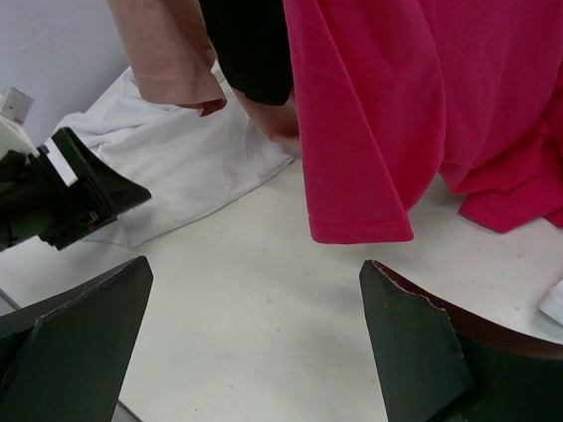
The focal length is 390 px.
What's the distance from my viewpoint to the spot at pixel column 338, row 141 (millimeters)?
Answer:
Its depth is about 202 millimeters.
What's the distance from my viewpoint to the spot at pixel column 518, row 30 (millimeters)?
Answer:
Its depth is about 242 millimeters.
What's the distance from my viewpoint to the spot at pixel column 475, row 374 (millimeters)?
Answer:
Its depth is about 70 millimeters.
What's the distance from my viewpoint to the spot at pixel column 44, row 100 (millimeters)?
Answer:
Its depth is about 698 millimeters.
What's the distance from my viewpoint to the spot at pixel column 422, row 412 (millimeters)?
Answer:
Its depth is about 94 millimeters.
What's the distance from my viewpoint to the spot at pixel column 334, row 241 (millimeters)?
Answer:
Its depth is about 262 millimeters.
